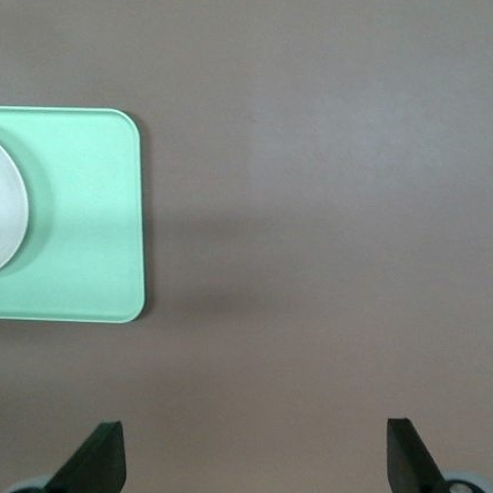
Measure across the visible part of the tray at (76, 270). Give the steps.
True size ~ 26.9 cm
Edges: (26, 319), (31, 108)
Apparent size = sqrt((31 - 26)**2 + (319 - 108)**2) = 211 px
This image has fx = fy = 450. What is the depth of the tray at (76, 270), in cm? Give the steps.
Depth = focal length * true size / apparent size = 450 * 26.9 / 211 = 57.4 cm
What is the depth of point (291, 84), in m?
0.523
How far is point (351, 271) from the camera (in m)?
0.567
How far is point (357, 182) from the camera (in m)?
0.544
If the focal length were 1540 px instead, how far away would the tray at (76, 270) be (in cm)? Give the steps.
Depth = focal length * true size / apparent size = 1540 * 26.9 / 211 = 196.3 cm
